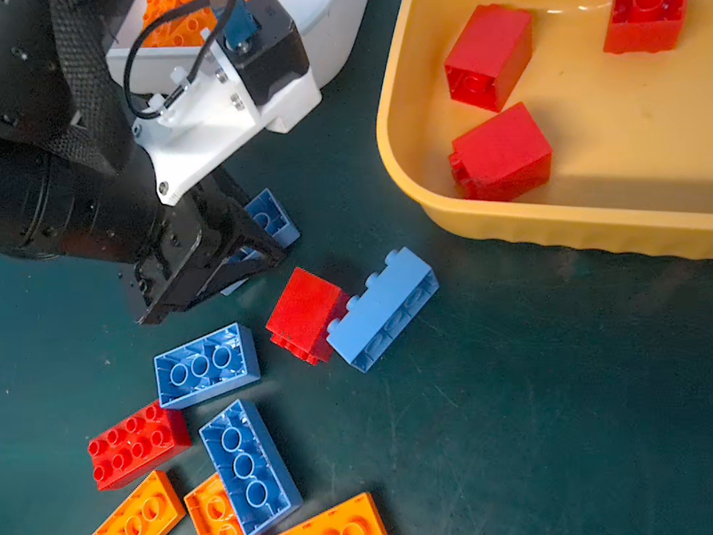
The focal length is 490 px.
* **point (316, 284) z distance from camera (mm):** 284
* **depth at point (249, 83) (mm):** 220
* **point (553, 288) depth from viewpoint (mm):** 281
* **camera range to point (200, 201) (mm):** 242
* **distant one of point (222, 418), point (340, 78):** point (340, 78)
* **point (572, 440) z-depth (mm):** 254
